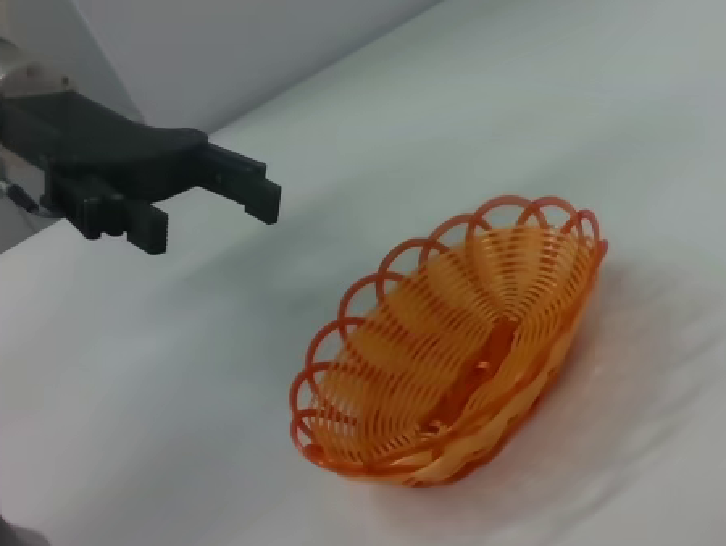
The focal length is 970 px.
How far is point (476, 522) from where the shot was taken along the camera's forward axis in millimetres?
405

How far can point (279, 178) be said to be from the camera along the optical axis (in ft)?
2.648

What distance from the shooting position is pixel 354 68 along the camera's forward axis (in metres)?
0.962

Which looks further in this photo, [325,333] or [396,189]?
[396,189]

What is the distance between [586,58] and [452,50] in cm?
17.1

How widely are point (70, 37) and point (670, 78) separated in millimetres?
579

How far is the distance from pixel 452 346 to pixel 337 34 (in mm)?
585

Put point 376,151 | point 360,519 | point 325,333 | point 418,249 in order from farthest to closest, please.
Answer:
point 376,151 > point 418,249 > point 325,333 > point 360,519

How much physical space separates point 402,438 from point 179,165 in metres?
0.185

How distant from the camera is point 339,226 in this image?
68.6 centimetres

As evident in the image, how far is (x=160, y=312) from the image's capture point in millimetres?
695

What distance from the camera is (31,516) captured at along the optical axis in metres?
0.552

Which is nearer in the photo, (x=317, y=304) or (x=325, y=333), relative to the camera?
(x=325, y=333)

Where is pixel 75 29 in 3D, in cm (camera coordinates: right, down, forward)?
(-27.3, -23.1, 94.1)

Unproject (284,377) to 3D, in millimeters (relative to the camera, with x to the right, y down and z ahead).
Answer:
(-44, 59, 557)

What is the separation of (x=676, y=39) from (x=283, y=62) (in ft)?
1.414

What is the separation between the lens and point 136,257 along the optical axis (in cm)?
79.5

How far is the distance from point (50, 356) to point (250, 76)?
1.300ft

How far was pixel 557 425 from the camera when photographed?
43.0cm

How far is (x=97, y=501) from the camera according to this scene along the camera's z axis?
21.11 inches

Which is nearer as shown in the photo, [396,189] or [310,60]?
[396,189]

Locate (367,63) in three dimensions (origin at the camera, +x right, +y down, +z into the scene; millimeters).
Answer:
(4, -206, 959)

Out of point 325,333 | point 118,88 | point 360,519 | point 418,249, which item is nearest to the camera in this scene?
point 360,519
